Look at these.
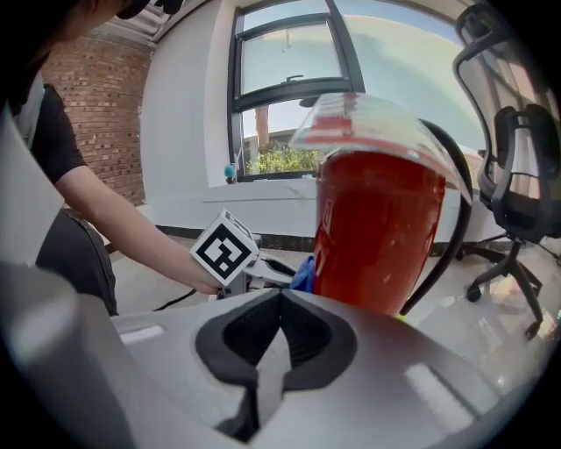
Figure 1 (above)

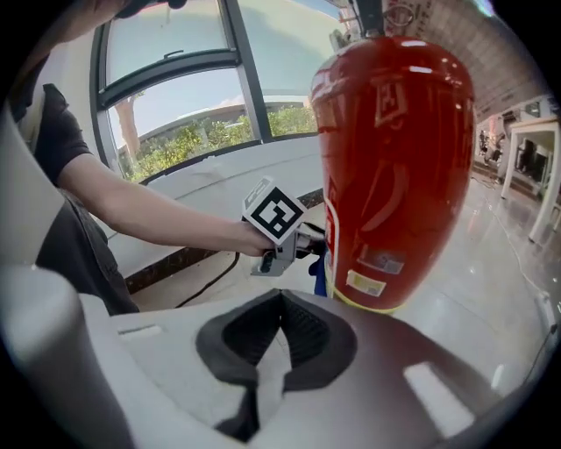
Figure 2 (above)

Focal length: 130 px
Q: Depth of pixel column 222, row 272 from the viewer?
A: 18.4 inches.
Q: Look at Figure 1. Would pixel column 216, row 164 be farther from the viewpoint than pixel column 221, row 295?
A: Yep.
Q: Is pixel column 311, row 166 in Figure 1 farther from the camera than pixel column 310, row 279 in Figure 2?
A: Yep.
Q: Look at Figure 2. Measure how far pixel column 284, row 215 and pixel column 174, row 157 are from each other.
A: 34.0 inches.
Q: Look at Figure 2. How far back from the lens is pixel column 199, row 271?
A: 19.4 inches.
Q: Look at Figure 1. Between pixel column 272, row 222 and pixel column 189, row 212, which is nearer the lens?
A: Pixel column 272, row 222.
